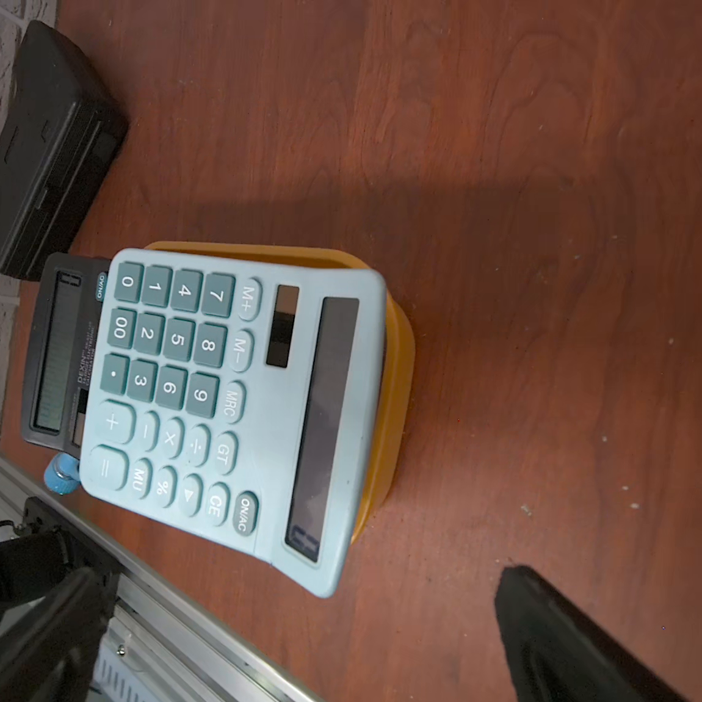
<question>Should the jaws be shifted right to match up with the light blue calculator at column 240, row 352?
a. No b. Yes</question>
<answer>a.</answer>
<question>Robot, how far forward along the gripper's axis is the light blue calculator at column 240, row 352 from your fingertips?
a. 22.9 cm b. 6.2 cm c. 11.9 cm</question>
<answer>c.</answer>
